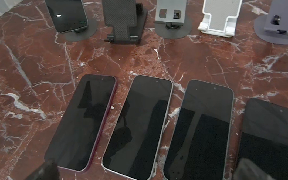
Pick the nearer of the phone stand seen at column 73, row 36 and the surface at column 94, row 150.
surface at column 94, row 150
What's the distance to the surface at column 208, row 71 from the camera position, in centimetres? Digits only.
32.0
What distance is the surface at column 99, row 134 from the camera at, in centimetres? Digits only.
28.4
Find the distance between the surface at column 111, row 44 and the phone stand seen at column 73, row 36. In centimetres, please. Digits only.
10.4
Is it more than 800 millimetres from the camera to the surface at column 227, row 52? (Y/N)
N
